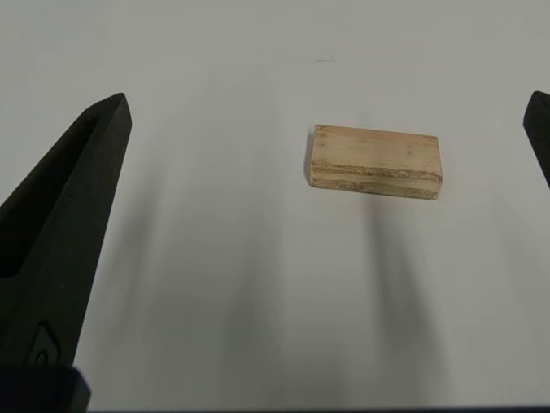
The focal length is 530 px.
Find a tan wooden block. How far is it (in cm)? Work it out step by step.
Location: (372, 161)
Opposite edges: (311, 155), (441, 168)
Size in pixels = √((441 − 311)² + (168 − 155)²) = 131 px
Physical size ≈ 6.0 cm
Distance = focal length × physical size ÷ size in pixels = 530 × 6.0 ÷ 131 = 24.3 cm
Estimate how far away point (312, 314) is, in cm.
19.9
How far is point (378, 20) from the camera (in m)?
0.370
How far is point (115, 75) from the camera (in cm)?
31.0
